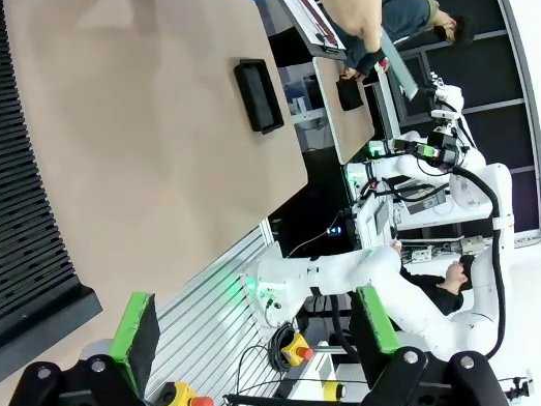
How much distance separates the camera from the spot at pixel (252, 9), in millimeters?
About 1011 millimeters from the camera.
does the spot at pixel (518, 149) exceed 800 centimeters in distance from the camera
no
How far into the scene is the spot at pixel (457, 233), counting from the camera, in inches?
191.8 inches or so.
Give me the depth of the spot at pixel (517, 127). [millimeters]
Somewhere near 3959 millimeters.
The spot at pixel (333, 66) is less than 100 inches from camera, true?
yes
